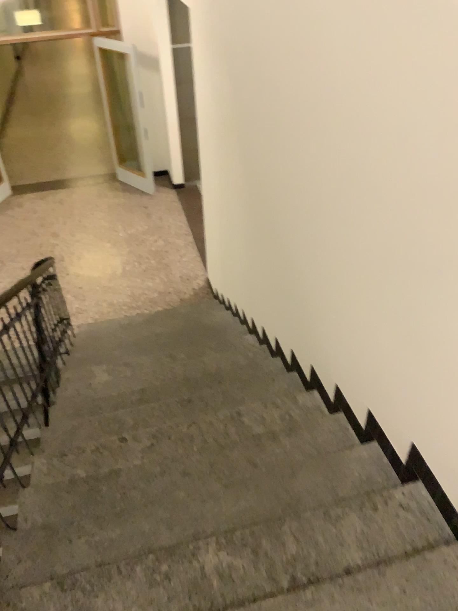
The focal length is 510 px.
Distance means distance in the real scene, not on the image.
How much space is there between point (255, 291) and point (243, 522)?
2.26 meters

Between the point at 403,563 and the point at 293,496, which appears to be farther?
the point at 293,496

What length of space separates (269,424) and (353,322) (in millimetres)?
712

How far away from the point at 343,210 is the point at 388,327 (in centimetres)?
55

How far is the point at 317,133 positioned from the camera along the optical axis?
230 cm

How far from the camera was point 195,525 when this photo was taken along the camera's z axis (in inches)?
75.7

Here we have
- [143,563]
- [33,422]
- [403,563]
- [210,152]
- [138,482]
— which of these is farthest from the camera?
[210,152]

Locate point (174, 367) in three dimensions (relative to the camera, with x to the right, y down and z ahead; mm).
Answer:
(-388, 494, 3674)

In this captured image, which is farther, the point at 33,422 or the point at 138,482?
the point at 33,422

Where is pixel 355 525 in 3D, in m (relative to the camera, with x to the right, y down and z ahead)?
(0.45, 0.79, 1.79)

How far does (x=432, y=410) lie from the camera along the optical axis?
1750mm

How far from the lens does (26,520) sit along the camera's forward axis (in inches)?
83.5

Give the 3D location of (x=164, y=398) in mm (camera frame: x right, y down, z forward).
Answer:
(-390, 613, 3141)

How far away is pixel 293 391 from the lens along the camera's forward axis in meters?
2.91

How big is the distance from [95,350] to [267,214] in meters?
2.00

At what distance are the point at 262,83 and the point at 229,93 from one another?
985 mm

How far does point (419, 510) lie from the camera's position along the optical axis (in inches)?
71.2

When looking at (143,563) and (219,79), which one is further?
(219,79)

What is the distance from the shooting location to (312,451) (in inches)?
90.3

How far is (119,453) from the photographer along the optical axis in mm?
2537

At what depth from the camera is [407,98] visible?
1.60 meters

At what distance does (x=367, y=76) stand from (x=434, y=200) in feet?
1.83

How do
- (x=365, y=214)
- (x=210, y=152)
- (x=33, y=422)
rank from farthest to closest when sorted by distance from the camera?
(x=210, y=152) > (x=33, y=422) > (x=365, y=214)
